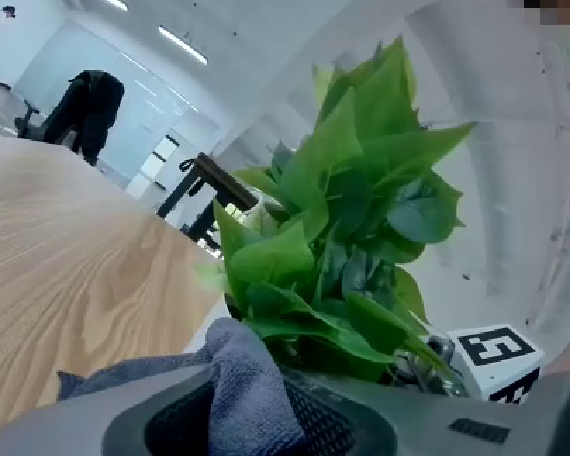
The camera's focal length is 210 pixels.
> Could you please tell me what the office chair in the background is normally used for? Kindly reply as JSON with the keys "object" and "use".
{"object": "office chair", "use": "sitting on, usually at a desk or table"}
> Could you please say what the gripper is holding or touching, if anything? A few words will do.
A bluish-grey cloth
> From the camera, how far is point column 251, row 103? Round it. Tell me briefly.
Roughly 4.4 m.
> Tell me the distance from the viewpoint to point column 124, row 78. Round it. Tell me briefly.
3.2 m.
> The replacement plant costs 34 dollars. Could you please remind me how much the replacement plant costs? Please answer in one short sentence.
The replacement plant costs 34 dollars.
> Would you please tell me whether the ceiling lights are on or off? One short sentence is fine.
The ceiling lights appear to be on.
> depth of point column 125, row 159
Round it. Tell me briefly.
Point column 125, row 159 sits about 3.8 m away.
